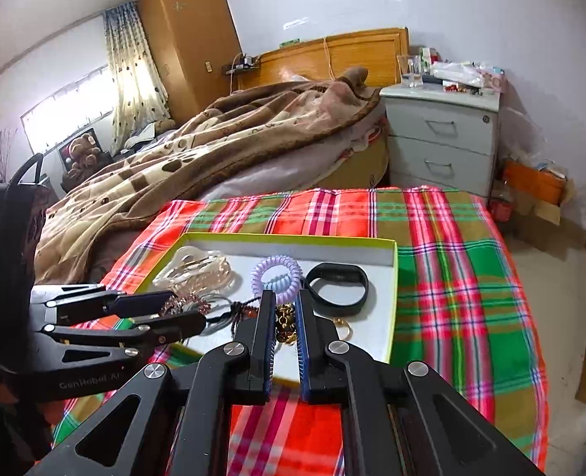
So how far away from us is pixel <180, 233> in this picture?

I'd say 40.0 cm.

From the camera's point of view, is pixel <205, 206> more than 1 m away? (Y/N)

N.

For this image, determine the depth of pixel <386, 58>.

91.9 cm, roughly.

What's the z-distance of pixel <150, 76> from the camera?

I'd estimate 185.2 cm.

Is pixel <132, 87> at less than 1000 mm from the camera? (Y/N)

N.

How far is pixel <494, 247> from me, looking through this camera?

I'd say 23.1 cm.

